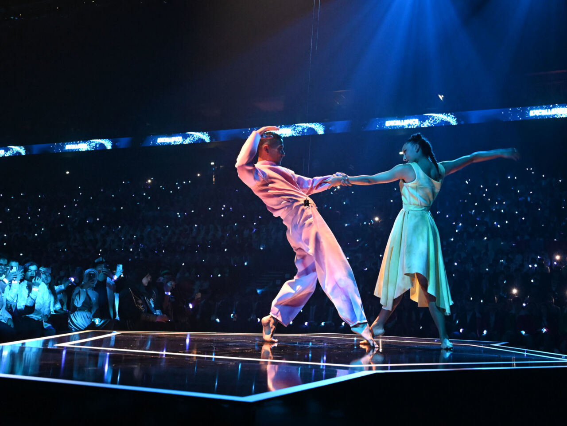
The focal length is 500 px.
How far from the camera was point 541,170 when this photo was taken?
9.06 m

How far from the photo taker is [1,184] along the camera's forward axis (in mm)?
12523

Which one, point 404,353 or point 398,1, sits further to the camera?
point 398,1

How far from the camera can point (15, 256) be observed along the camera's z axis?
10992mm

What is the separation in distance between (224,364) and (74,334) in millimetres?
1935

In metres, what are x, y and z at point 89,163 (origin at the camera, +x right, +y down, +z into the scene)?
(-4.70, -1.21, 12.00)

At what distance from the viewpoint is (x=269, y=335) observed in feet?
12.1

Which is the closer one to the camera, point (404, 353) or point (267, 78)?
point (404, 353)

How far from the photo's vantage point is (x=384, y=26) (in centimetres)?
805

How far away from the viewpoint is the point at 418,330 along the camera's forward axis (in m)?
6.49

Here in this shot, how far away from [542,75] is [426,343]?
6751mm

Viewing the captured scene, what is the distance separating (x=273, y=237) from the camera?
31.5 ft

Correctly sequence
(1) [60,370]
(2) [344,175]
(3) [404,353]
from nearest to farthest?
(1) [60,370] < (3) [404,353] < (2) [344,175]

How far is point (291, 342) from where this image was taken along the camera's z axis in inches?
142

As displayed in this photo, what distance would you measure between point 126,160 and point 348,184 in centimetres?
920

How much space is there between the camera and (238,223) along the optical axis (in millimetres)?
10172

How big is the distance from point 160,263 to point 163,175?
262cm

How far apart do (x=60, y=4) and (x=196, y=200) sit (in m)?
4.71

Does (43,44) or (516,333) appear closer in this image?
(516,333)

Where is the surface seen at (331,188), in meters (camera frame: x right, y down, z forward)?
(0.96, -0.49, 10.02)

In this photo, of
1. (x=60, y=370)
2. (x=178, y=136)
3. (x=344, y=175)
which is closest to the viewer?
(x=60, y=370)

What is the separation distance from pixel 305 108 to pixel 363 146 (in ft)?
4.57

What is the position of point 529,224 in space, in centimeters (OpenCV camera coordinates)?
(415, 20, 838)
